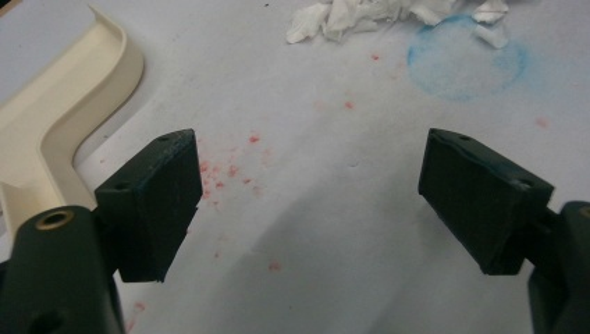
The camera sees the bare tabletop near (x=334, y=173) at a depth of 12 centimetres.
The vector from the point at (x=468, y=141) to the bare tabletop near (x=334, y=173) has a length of 5 centimetres.
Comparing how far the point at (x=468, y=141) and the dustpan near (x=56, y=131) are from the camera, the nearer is the point at (x=468, y=141).
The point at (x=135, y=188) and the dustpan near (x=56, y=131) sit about 13 centimetres from each other.
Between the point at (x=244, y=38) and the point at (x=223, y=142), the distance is 7 centimetres.
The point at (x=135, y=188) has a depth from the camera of 7 centimetres.
